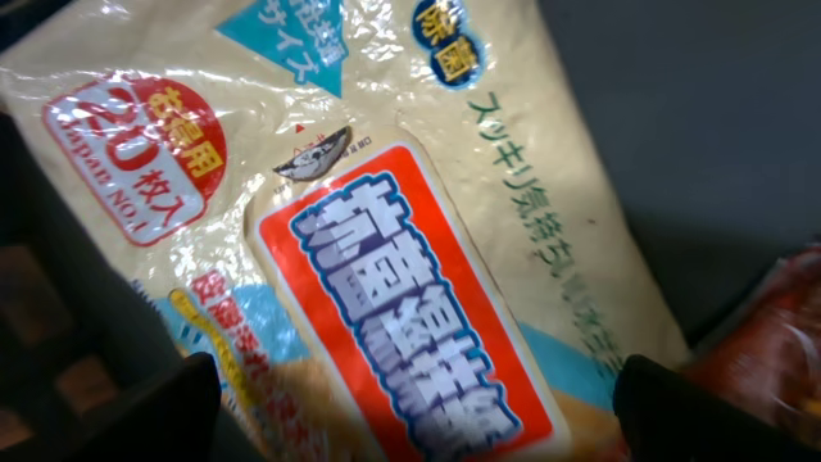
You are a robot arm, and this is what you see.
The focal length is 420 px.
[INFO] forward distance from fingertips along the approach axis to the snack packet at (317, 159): 0.9 inches
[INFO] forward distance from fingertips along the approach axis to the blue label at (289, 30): 1.3 inches
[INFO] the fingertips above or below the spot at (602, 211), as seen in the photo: below
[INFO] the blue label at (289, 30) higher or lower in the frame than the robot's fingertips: higher
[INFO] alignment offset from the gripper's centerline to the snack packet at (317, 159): left: 0.8 inches, then up: 1.7 inches
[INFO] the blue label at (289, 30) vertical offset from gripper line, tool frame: up: 2.8 inches
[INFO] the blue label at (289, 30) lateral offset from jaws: left: 1.1 inches
